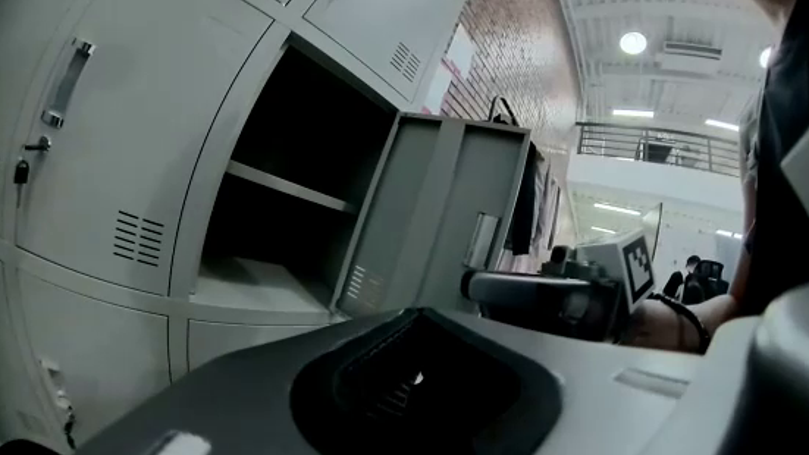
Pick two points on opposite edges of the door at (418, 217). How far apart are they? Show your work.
True size ≈ 26.3 cm
Edges: (364, 200), (502, 244)
Apparent size = √((502 − 364)² + (244 − 200)²) = 145 px
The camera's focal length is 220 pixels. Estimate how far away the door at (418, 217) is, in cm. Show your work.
Depth = focal length × true size / apparent size = 220 × 26.3 / 145 = 39.9 cm
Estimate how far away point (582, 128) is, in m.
3.821
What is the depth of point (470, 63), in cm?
128.6
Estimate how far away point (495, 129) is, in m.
0.365
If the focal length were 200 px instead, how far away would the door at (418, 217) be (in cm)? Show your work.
Depth = focal length × true size / apparent size = 200 × 26.3 / 145 = 36.3 cm
